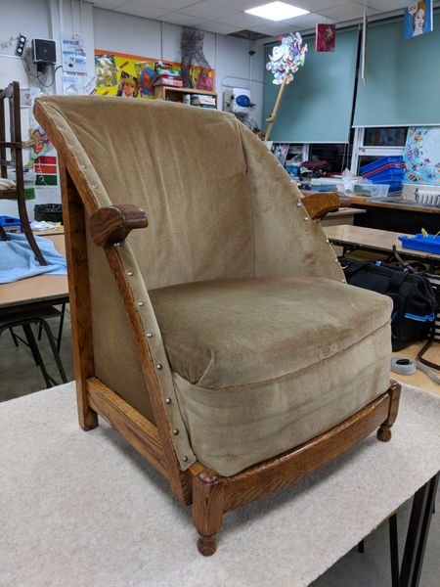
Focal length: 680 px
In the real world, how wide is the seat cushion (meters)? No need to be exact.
0.4 m
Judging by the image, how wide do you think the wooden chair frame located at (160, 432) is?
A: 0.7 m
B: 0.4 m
A
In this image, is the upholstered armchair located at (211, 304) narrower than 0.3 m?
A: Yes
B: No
B
